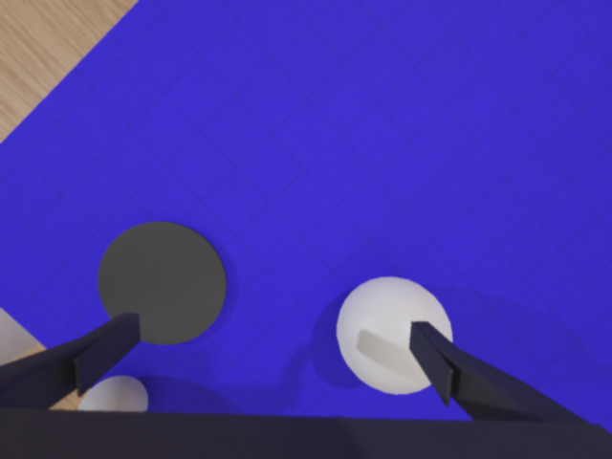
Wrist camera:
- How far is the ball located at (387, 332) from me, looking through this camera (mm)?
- 150 mm
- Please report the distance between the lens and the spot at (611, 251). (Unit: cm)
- 21.2 cm
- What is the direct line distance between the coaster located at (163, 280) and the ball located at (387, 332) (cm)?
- 15.1 cm
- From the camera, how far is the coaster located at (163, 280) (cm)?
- 20.2 cm
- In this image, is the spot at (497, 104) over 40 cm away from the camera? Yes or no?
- No
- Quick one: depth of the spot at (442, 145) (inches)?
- 7.9 in
